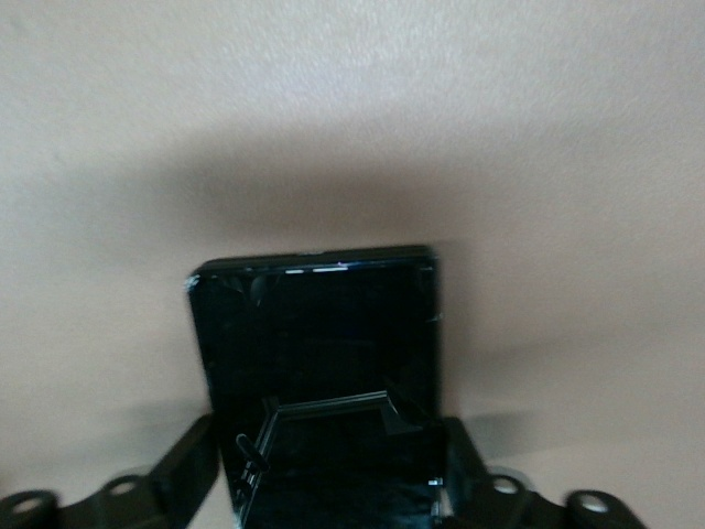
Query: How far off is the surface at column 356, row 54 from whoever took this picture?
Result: 10.7 cm
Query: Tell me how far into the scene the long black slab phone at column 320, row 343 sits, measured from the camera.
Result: 12.4 cm
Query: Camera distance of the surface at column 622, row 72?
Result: 10.9 cm
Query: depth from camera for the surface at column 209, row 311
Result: 12.0 cm
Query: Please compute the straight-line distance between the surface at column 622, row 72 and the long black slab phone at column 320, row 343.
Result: 10.8 cm
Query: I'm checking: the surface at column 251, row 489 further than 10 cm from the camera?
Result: yes
